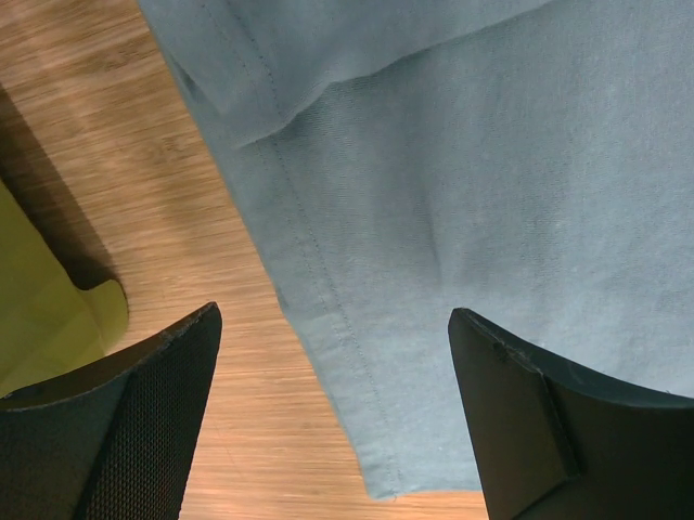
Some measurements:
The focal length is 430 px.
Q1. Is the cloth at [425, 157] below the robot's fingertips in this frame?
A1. No.

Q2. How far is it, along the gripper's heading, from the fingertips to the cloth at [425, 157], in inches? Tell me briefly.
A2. Estimated 1.5 inches.

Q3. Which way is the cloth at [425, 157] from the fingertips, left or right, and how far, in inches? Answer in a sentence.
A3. I'd say 1.2 inches right.

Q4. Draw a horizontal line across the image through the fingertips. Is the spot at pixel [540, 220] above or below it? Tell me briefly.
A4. The spot at pixel [540, 220] appears above the fingertips in the image.

